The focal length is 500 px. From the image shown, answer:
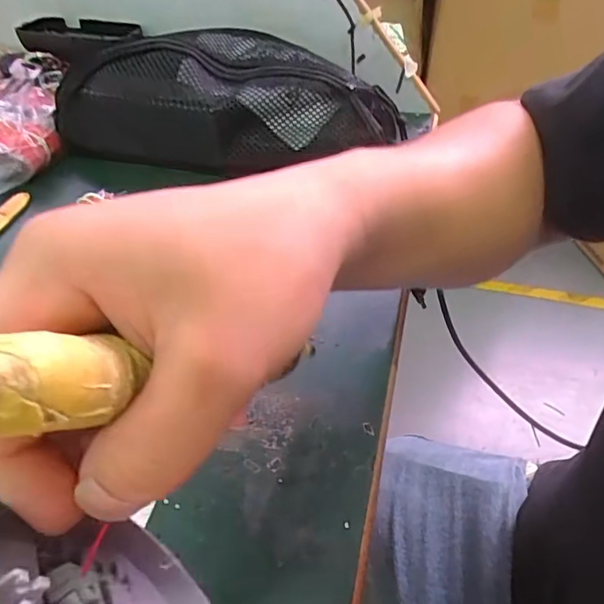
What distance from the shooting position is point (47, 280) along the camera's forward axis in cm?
13.0

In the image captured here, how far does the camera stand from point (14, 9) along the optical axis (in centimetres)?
51.7

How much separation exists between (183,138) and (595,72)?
300 millimetres

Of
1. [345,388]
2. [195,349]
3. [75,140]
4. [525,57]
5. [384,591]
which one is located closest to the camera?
[195,349]

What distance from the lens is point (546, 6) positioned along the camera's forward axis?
1.074 meters

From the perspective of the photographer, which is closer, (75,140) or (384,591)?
(384,591)

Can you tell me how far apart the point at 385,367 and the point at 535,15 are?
1123 mm

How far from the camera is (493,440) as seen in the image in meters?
1.102

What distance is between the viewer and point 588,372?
1.175m

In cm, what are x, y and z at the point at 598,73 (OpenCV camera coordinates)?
(15.4, -11.8, 25.7)

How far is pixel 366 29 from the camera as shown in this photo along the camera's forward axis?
467 mm

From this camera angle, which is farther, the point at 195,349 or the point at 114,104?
the point at 114,104

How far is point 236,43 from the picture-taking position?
0.438 m

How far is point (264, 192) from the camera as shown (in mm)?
163

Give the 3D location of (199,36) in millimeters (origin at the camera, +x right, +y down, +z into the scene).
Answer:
(-82, -216, 434)

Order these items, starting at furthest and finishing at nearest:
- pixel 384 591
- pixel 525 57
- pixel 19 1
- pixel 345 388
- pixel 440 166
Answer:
1. pixel 525 57
2. pixel 19 1
3. pixel 384 591
4. pixel 345 388
5. pixel 440 166

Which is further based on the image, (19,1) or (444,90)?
(444,90)

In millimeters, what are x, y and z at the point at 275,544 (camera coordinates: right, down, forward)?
(-13, 119, 238)

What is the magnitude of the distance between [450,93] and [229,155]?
95.2cm

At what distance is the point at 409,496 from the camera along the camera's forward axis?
409 millimetres

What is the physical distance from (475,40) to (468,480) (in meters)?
1.047

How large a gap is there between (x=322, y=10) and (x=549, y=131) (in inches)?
11.18

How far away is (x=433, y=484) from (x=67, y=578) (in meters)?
0.334
